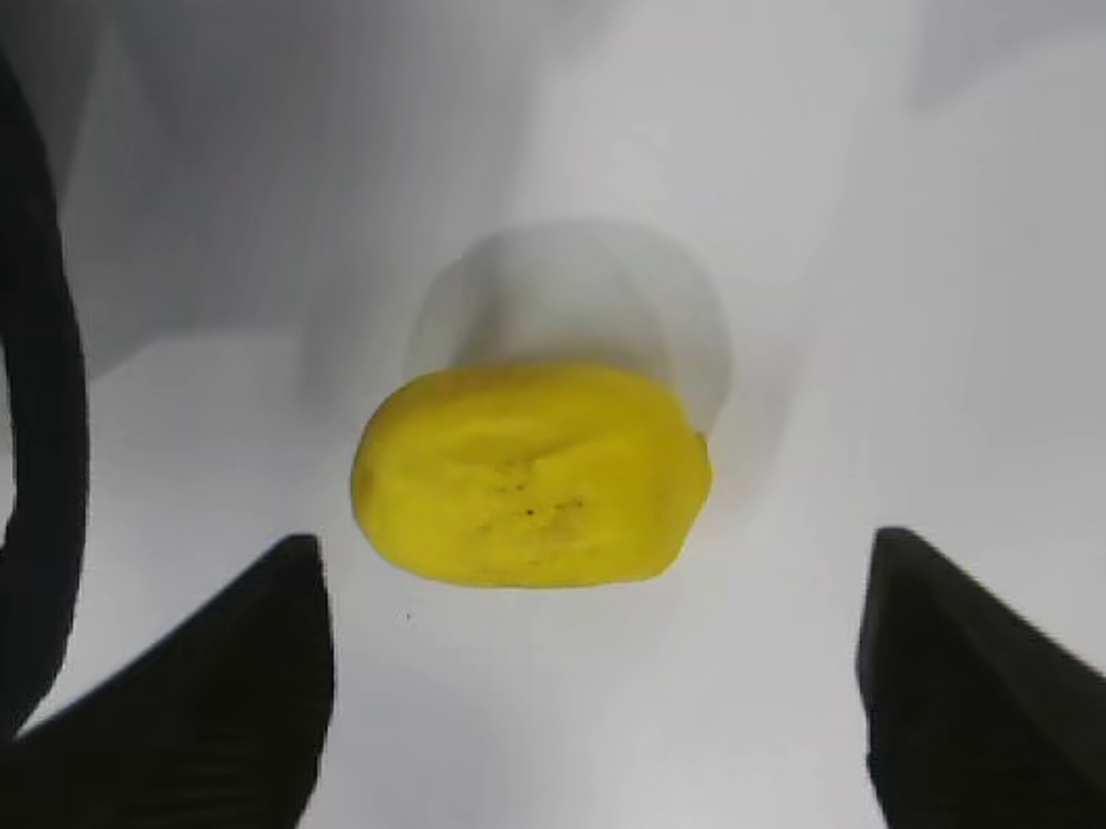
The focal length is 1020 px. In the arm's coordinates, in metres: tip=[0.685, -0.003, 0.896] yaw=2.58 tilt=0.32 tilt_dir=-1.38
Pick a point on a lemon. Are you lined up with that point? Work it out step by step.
Lemon: pixel (533, 472)
Where the gripper would land: (667, 453)
Error right in the image: about -0.021 m
Error up in the image: about -0.002 m
Image right, in the arm's axes = (cos(yaw), sin(yaw)) = (cos(2.58), sin(2.58)) = (-0.846, 0.533)
Image up, in the arm's axes = (-sin(yaw), cos(yaw)) = (-0.533, -0.846)
Move = error right * image right + error up * image up = -0.021 * (-0.846, 0.533) + (-0.002) * (-0.533, -0.846) = (0.019, -0.010) m
Goal = tip + move = (0.685, -0.003) + (0.019, -0.010) = (0.704, -0.013) m
Distance to move = sqrt(0.019^2 + (-0.010)^2) = 0.021 m
Lined up (within 0.02 m)? 0.021 >= 0.02, so no
